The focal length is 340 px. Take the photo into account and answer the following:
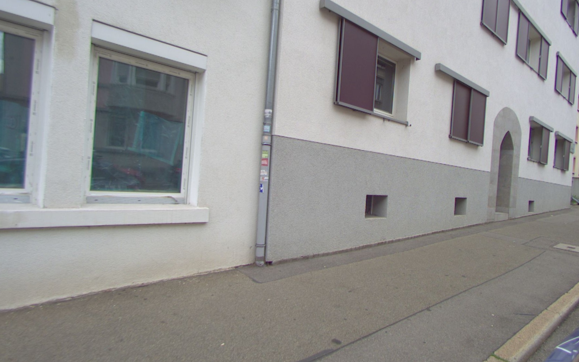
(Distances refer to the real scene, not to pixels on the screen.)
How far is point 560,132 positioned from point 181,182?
15617 millimetres

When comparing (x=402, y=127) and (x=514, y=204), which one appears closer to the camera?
(x=402, y=127)

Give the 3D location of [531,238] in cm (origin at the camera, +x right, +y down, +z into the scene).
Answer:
(535, 121, 761)

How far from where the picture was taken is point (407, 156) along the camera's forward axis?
21.6ft

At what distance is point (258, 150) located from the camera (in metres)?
4.57

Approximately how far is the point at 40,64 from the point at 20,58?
15 centimetres

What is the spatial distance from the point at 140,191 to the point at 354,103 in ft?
10.8

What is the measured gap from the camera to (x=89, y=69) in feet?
11.2

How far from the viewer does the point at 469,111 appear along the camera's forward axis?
814 centimetres

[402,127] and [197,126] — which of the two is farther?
[402,127]

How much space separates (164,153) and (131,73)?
89cm

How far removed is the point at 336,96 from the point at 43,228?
3922 millimetres

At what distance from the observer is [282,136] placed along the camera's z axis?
4580 mm

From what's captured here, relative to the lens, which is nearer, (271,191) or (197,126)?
(197,126)

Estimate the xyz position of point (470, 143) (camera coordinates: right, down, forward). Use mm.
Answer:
(4445, -875, 8425)

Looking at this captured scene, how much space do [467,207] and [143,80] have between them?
25.8 ft

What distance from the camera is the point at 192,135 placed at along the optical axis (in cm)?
414

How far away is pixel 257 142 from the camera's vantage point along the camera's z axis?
4.55m

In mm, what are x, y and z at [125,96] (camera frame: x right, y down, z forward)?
(-1747, -865, 3659)

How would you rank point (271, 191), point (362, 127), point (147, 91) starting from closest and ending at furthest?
point (147, 91)
point (271, 191)
point (362, 127)

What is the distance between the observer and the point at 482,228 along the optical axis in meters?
8.25

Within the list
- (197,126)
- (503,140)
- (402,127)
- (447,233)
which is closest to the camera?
(197,126)

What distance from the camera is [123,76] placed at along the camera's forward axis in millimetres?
3636
